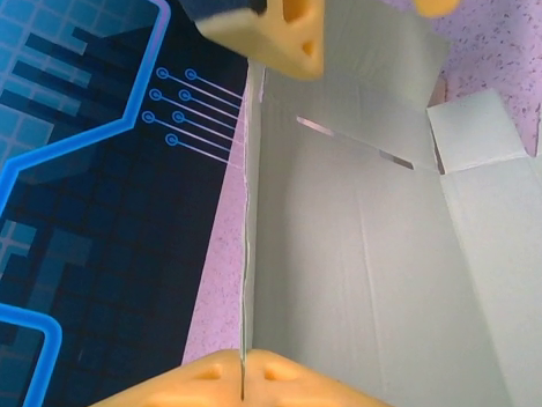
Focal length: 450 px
In camera coordinates, the surface at (425, 45) has a depth of 255 mm.
Seen from the camera, of the surface at (239, 228) and the surface at (392, 318) the further one is the surface at (239, 228).
The distance from the camera to the surface at (126, 157) is 566 mm.
